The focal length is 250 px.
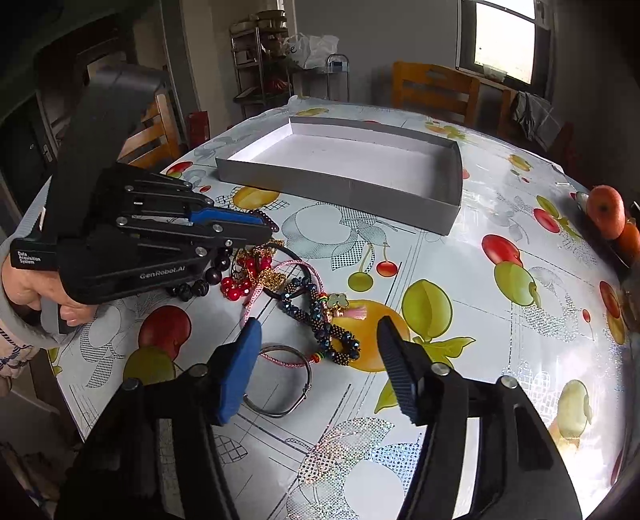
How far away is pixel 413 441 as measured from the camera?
0.107 metres

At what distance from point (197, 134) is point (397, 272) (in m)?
2.381

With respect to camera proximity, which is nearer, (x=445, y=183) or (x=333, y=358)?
(x=333, y=358)

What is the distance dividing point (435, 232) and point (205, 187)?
0.952ft

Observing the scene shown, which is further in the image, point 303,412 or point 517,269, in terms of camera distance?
point 517,269

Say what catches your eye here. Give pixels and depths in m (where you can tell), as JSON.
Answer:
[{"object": "cluttered metal shelf", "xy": [264, 60], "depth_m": 1.776}, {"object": "pink cord", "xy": [257, 291]}, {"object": "dark blue beaded strand", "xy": [320, 316]}, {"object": "thin metal bangle", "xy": [280, 384]}]

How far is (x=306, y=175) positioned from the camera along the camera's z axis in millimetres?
238

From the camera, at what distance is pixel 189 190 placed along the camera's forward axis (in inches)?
6.63

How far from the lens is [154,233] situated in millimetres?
111

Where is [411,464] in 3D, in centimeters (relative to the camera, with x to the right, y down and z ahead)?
(5.4, 11.5, 9.7)

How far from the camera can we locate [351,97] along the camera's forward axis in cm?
118.1

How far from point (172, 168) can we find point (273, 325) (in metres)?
0.384

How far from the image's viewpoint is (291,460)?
0.105 metres

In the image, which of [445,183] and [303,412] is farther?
[445,183]

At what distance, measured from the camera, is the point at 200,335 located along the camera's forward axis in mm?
162

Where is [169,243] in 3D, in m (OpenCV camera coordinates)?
(-0.079, -0.011, 0.116)

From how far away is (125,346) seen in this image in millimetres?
153

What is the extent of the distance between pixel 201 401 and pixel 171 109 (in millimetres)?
3547
